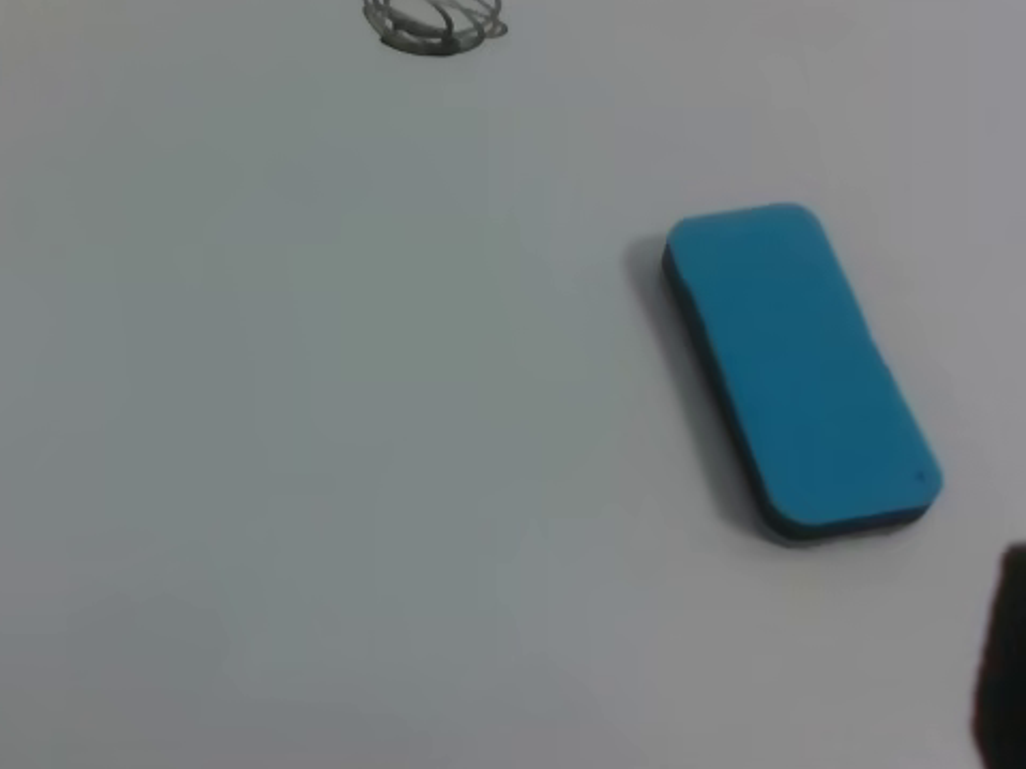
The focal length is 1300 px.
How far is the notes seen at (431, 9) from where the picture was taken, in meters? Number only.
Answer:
0.573
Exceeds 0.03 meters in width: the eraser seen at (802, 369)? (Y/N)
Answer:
Y
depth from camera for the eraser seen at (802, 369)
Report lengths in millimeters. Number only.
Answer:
454
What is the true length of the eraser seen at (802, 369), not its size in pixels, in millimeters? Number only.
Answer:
128
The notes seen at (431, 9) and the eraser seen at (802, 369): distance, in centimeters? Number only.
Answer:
23.1
